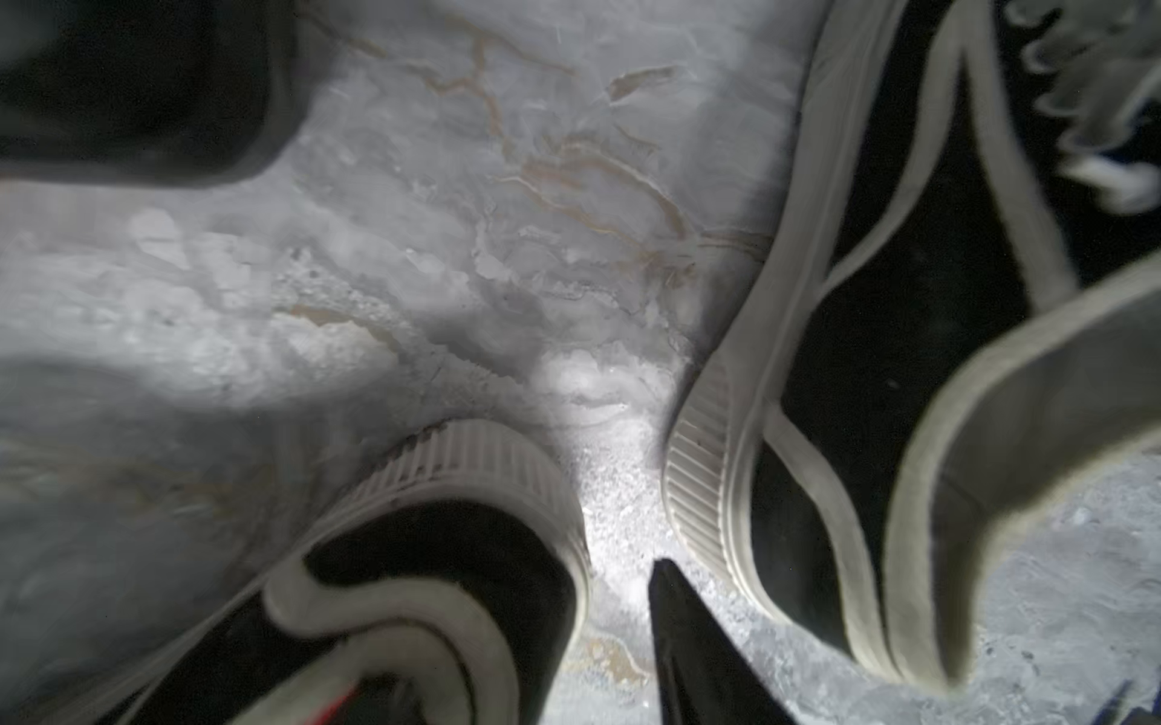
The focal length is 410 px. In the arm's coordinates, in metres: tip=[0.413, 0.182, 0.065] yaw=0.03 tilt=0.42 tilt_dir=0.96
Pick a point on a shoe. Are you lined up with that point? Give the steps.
Shoe: at (933, 371)
Spot straight below the gripper: (527, 483)
Gap right in the picture ≈ 0.073 m
Gap up in the picture ≈ 0.049 m
Picture right, in the arm's axes = (cos(yaw), sin(yaw)) = (cos(0.03), sin(0.03)) = (1.000, 0.030)
Picture up, in the arm's axes = (-sin(yaw), cos(yaw)) = (-0.030, 1.000)
Move = gap right × picture right + gap up × picture up = 0.073 × (1.000, 0.030) + 0.049 × (-0.030, 1.000) = (0.072, 0.051) m
New position = tip + move = (0.413, 0.182) + (0.072, 0.051) = (0.485, 0.233) m
Distance to move = √(0.072² + 0.051²) = 0.088 m
Lined up (within 0.02 m)? 0.088 ≥ 0.02, so no
